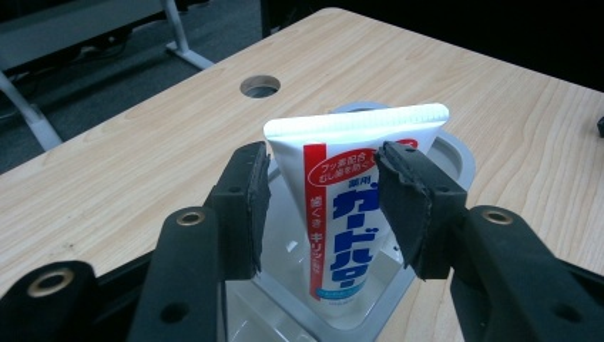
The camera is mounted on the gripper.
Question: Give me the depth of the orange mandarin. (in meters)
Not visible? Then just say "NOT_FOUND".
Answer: NOT_FOUND

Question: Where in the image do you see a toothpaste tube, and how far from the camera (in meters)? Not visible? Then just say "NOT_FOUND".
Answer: <349, 207>, 0.105 m

